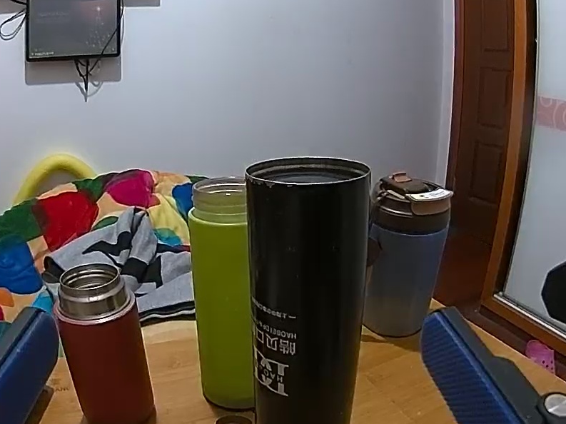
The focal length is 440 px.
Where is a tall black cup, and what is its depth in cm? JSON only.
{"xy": [307, 318], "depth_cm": 20.7}
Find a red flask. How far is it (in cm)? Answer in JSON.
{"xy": [105, 347], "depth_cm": 27.2}
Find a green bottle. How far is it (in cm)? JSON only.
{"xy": [220, 290], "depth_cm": 29.8}
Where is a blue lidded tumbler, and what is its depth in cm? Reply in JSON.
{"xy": [409, 254], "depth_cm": 37.7}
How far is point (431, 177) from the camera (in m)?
2.60
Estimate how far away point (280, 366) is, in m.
0.22
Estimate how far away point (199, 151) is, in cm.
202.9
